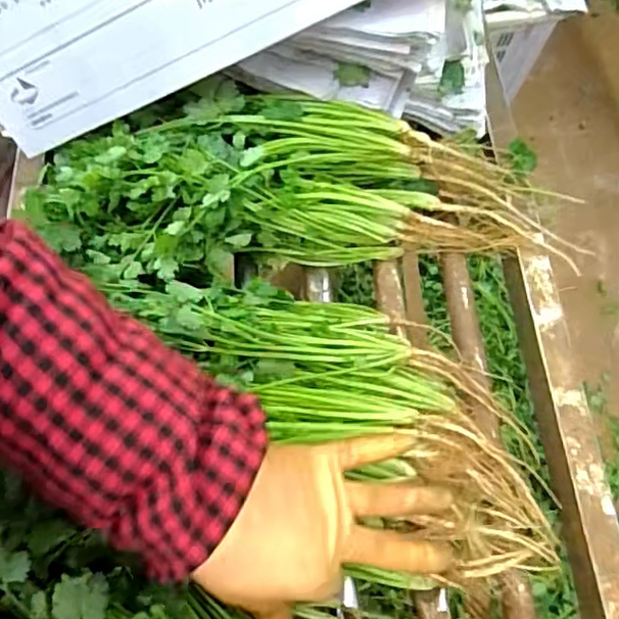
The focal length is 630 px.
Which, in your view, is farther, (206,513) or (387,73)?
(387,73)

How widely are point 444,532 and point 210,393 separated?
0.188 metres

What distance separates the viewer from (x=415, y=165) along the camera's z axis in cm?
51.2

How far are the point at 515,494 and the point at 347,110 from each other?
31.6 centimetres

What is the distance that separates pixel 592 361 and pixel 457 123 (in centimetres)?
102.3

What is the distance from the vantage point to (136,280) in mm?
463

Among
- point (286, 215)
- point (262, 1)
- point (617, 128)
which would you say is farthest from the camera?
point (617, 128)

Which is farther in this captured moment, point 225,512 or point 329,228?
point 329,228

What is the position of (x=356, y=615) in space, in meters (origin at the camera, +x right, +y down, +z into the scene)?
(0.031, 0.201, 0.412)

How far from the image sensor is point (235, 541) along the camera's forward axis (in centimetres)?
32.0

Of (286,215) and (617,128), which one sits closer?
(286,215)

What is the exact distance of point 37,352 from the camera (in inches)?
11.01

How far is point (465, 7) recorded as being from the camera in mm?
579

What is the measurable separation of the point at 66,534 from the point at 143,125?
0.322 meters

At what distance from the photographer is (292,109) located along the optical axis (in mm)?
496

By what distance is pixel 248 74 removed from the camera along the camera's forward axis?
0.505 m

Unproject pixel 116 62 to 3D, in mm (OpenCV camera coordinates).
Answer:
(-144, -185, 470)

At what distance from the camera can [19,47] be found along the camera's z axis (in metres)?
0.465

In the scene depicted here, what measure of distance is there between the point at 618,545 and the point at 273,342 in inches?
10.87

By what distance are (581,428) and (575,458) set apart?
0.078ft

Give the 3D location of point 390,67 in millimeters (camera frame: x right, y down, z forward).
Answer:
(64, -191, 496)

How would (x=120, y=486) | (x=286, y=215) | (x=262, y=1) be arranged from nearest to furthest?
(x=120, y=486) → (x=262, y=1) → (x=286, y=215)

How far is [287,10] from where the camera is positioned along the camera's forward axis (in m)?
0.442
